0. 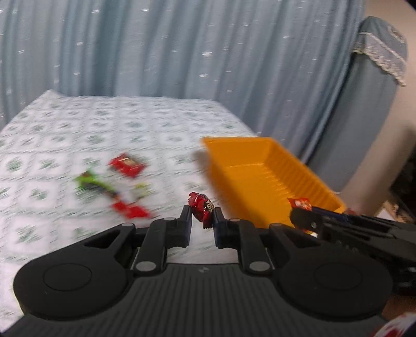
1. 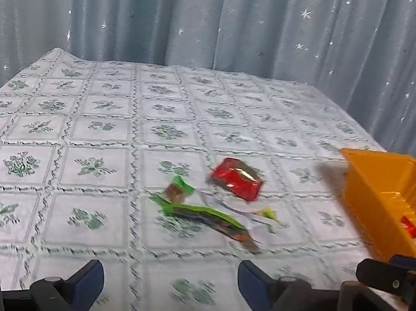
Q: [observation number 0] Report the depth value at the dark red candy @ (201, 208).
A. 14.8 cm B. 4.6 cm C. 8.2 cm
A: A
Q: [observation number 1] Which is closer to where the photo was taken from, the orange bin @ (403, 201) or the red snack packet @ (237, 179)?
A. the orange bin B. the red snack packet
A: B
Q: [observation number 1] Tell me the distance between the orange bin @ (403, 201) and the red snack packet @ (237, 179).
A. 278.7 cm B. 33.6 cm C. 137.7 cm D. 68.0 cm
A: B
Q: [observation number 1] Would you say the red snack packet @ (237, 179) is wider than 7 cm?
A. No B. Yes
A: A
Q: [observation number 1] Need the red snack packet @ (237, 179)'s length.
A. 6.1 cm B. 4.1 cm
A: A
